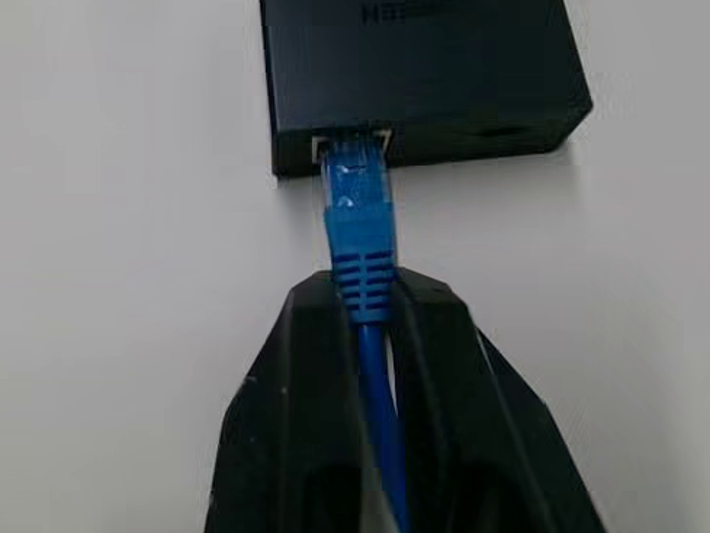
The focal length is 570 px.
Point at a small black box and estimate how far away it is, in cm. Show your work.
Pixel: (417, 28)
Edge pixels: (266, 51), (569, 27)
Size in the image = √((569 - 266)² + (51 - 27)²) = 304 px
Real size ≈ 5.5 cm
Depth = focal length · real size / size in the image = 570 · 5.5 / 304 = 10.3 cm
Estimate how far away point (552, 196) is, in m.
0.113
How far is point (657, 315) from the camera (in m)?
0.107
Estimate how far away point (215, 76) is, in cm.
12.2
